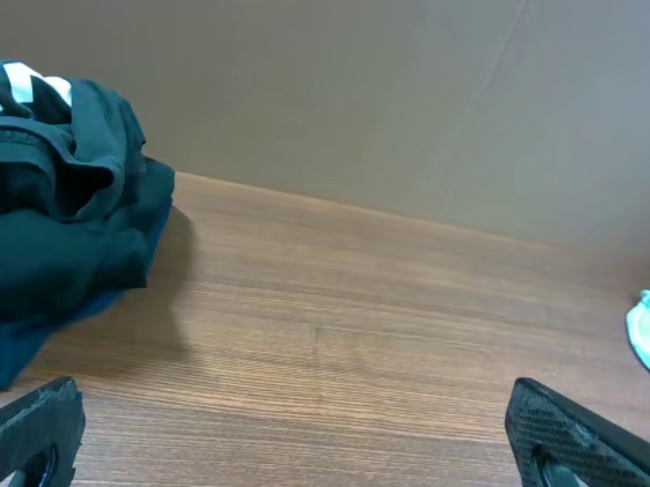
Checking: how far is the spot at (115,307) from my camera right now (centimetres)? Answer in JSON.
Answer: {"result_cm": 34.3}
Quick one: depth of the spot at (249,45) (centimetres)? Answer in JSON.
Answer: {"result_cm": 52.4}
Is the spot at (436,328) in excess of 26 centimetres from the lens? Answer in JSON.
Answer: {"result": true}
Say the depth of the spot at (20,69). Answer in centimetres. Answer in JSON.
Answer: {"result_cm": 32.5}
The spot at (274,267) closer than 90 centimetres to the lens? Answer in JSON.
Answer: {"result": true}
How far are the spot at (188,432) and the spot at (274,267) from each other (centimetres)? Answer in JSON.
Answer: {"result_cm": 20.9}
